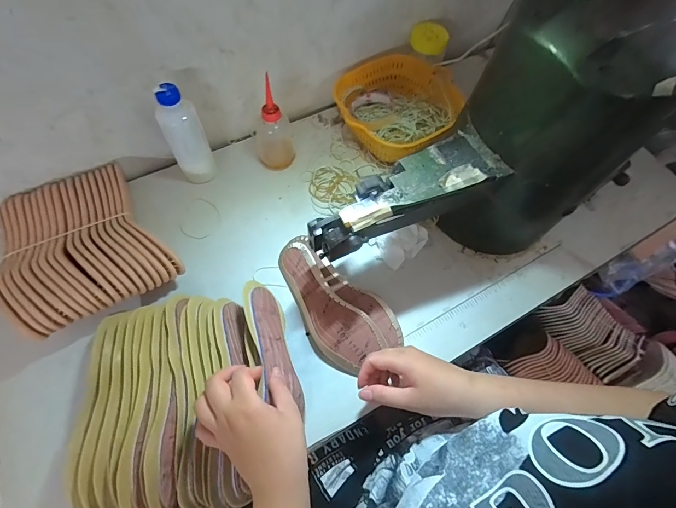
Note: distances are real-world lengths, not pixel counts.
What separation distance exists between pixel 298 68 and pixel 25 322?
0.537m

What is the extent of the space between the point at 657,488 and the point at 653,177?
64.1 centimetres

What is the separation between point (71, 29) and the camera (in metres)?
0.403

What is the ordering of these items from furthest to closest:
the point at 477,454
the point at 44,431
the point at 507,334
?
the point at 507,334, the point at 44,431, the point at 477,454

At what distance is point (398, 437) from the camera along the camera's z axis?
490mm

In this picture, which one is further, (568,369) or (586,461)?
(568,369)

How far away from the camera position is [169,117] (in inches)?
19.25

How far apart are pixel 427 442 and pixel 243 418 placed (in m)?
0.210

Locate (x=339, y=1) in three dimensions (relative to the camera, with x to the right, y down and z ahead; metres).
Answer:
(0.002, -0.395, 0.546)

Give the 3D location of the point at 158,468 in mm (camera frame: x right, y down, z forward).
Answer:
(-193, 230, 375)

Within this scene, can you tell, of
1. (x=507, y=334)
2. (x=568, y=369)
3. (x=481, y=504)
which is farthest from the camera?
(x=507, y=334)

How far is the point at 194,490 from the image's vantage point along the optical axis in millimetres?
380

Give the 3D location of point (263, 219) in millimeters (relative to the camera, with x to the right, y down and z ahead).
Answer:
(-127, -58, 595)

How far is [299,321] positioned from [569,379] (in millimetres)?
811

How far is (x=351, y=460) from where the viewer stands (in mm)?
494

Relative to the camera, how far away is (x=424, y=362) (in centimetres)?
39.8

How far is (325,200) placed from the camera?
61.4 centimetres

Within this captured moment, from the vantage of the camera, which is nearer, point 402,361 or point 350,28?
point 402,361

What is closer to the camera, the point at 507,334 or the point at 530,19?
the point at 530,19

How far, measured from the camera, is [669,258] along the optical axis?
1.130 metres

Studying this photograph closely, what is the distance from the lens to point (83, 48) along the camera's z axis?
0.425 m

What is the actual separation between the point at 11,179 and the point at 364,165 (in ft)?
1.786

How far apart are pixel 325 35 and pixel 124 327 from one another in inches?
21.27
